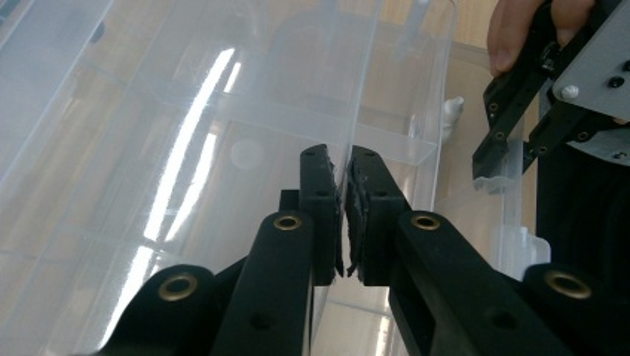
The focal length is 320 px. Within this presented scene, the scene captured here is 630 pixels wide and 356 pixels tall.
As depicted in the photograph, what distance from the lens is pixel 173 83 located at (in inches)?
10.57

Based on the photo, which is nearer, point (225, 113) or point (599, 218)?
point (225, 113)

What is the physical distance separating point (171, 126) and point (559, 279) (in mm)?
268

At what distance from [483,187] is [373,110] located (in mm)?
135

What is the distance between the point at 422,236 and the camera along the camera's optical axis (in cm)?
7.3

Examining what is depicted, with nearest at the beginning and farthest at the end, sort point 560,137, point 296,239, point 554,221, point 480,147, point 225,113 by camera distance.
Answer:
1. point 296,239
2. point 560,137
3. point 480,147
4. point 225,113
5. point 554,221

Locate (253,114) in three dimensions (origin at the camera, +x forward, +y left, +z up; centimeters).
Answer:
(27.1, 5.2, 5.3)

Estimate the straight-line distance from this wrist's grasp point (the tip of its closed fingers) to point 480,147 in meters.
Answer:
0.165

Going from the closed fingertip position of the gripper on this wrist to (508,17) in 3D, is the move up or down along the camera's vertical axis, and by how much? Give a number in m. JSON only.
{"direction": "up", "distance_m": 0.100}

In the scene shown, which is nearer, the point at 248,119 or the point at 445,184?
the point at 248,119

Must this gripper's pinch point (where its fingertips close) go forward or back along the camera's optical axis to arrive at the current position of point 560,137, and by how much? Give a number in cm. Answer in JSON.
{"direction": "forward", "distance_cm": 9.0}

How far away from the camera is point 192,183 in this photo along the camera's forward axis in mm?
258

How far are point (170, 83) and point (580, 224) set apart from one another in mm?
413

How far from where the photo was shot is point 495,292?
56 millimetres

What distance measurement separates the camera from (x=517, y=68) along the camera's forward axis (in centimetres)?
19.2

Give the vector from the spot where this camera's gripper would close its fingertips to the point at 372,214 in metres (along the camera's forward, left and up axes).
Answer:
(-0.028, -0.006, -0.002)

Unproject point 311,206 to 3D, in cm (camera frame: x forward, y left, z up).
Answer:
(8.8, 0.1, -0.8)

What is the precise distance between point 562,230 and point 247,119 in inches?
13.22

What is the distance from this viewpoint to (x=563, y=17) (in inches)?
6.26

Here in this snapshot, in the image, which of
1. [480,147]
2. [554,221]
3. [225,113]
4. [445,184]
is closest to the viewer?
[480,147]

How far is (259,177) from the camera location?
0.263 meters

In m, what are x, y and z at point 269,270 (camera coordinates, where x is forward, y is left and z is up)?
(0.064, 0.009, -0.018)

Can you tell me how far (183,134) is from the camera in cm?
26.4

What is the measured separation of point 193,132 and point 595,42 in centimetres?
25.3

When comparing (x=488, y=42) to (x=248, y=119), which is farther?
(x=248, y=119)

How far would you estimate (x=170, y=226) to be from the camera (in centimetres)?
24.9

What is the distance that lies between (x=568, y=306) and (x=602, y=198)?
368 millimetres
